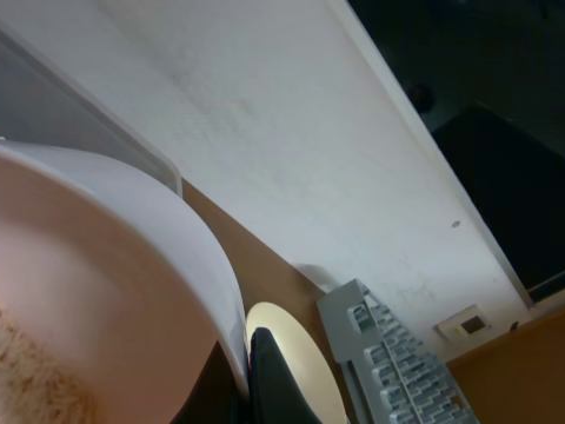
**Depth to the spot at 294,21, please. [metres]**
0.562 metres.

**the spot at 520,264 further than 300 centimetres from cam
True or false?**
False.

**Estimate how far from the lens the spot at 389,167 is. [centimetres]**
75.5 centimetres.

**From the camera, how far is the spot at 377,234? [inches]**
33.9 inches.

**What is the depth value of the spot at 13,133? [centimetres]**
36.4 centimetres.

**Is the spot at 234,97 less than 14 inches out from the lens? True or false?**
False.

